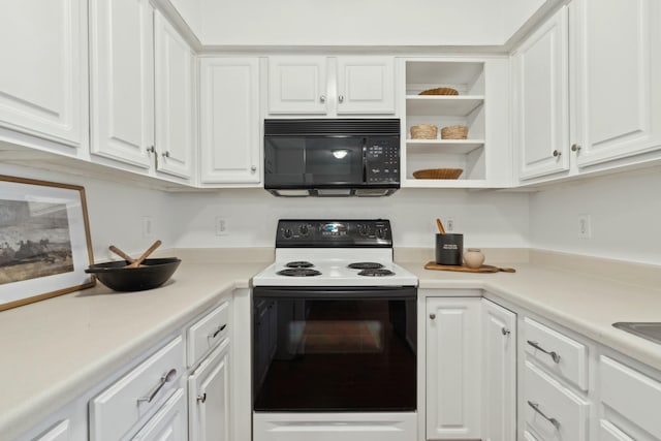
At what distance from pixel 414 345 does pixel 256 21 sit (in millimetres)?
1972

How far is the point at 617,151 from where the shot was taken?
117 centimetres

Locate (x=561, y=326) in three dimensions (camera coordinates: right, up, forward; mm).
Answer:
(749, -345, 1046)

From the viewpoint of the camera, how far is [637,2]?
1.07 metres

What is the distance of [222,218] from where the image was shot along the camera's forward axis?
87.7 inches

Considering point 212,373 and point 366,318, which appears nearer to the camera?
point 212,373

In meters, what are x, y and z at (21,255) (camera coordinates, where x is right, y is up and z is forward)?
(-1.06, -0.12, 1.10)

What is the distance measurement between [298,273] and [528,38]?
1.73m

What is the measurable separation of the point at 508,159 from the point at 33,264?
2291 mm

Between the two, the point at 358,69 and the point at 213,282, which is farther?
the point at 358,69

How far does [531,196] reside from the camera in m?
2.20

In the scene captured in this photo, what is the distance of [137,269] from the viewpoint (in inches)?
48.0

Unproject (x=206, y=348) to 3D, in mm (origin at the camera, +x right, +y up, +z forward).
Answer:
(-469, -483, 1216)

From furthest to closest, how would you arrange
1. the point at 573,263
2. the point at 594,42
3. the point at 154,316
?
the point at 573,263 > the point at 594,42 > the point at 154,316

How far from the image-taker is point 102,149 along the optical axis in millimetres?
1079

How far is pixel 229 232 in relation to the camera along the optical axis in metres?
2.23

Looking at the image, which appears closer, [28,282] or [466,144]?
[28,282]

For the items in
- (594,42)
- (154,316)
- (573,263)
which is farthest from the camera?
(573,263)

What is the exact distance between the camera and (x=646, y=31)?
1.06 metres

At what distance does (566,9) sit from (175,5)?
1758mm

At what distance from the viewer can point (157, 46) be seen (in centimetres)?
144

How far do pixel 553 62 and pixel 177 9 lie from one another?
177 cm

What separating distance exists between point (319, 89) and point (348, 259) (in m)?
1.06
